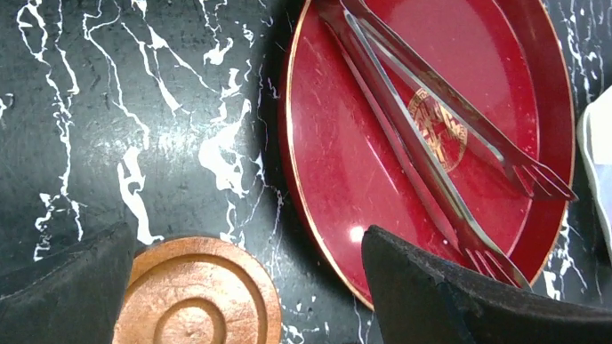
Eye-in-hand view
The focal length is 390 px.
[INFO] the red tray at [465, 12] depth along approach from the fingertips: 0.233m
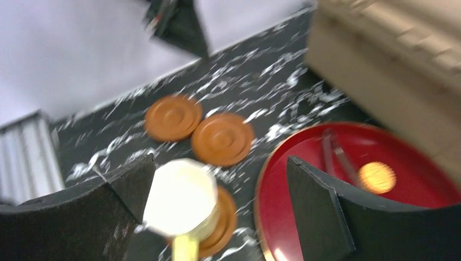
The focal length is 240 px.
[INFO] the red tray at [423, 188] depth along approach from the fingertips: 0.082m
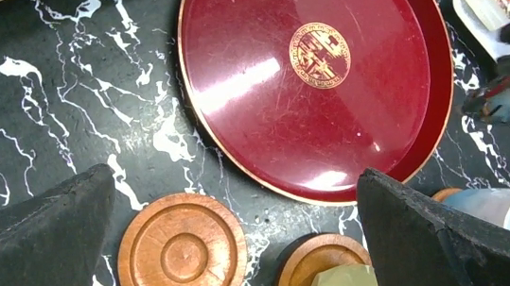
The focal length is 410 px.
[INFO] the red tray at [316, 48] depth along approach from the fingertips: 0.246m
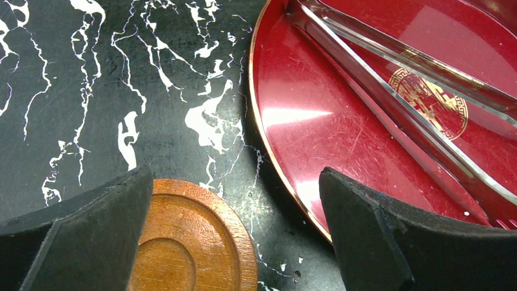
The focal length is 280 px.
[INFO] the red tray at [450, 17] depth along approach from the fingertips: 0.180m
